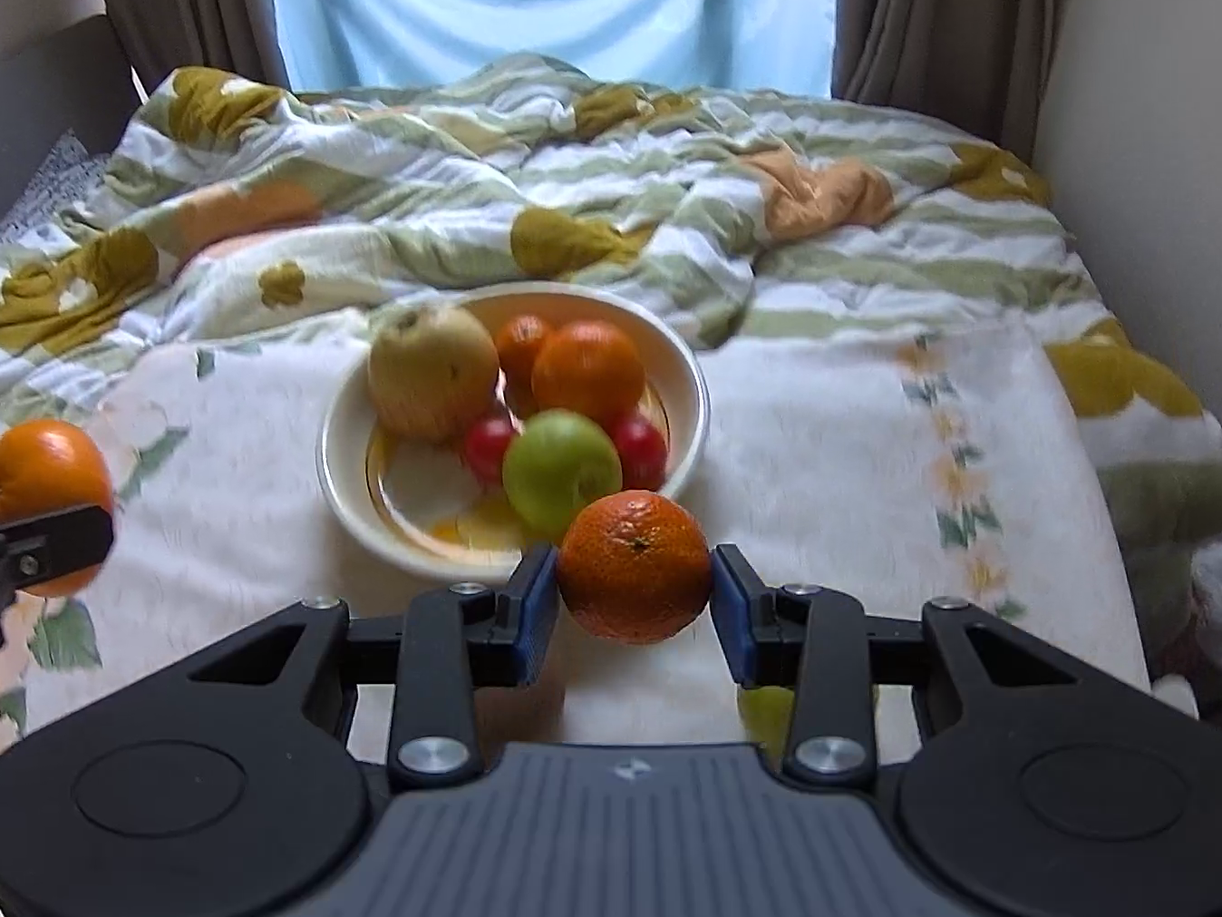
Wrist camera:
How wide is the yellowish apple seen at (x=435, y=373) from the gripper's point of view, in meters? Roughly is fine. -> 0.07 meters.
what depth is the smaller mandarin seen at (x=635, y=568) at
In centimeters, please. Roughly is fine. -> 12 centimeters.
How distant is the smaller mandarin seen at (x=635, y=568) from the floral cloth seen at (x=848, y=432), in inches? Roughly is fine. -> 10 inches.
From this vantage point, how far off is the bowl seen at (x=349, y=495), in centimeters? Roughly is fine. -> 30 centimeters.
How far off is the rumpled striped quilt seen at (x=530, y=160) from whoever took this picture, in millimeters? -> 1018 millimeters.
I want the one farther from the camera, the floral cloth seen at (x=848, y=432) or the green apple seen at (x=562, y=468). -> The floral cloth.
